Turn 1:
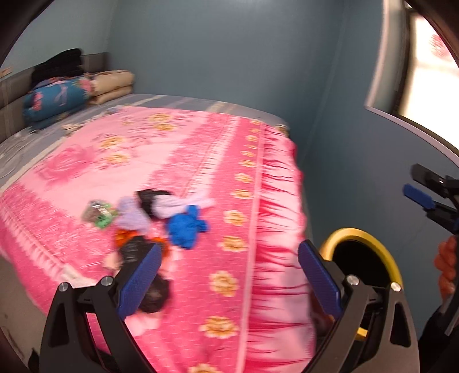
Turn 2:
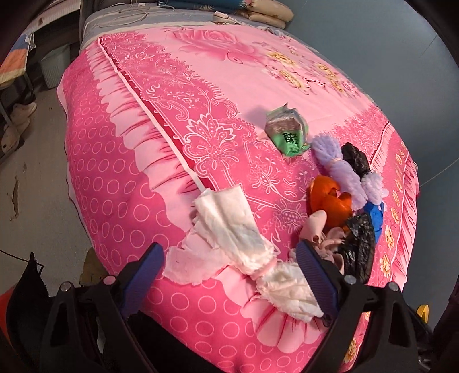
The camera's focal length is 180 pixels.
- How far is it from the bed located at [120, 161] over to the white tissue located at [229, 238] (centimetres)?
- 12.7 cm
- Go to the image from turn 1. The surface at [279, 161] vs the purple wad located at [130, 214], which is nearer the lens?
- the purple wad located at [130, 214]
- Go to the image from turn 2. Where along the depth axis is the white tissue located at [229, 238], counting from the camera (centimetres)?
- 12.9 cm
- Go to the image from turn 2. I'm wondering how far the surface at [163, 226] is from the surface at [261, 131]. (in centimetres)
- 18.0 cm
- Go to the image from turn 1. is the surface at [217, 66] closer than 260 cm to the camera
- yep
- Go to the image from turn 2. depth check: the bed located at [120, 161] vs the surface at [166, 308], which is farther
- the bed located at [120, 161]
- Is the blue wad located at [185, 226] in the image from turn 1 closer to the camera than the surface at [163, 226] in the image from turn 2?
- nope
